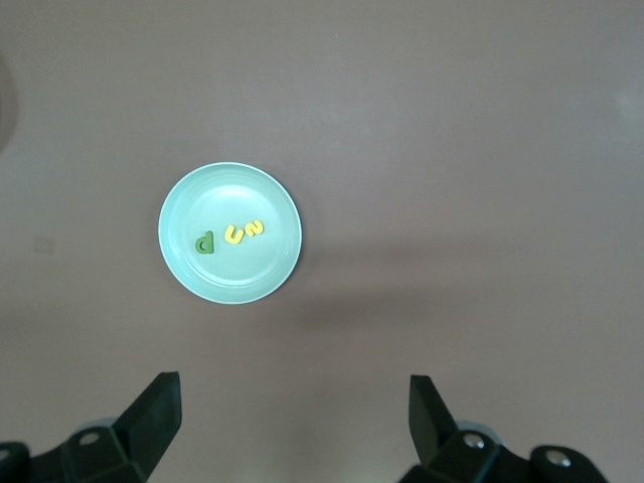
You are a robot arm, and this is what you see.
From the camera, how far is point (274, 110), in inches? Roughly 21.0 inches from the viewpoint.
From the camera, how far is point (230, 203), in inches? Roughly 21.7 inches from the viewpoint.
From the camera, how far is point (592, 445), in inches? Roughly 23.8 inches from the viewpoint.
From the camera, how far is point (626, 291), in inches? Roughly 22.3 inches from the viewpoint.
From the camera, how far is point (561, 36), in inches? Roughly 20.1 inches from the viewpoint.
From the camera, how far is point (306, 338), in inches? Roughly 23.1 inches from the viewpoint.
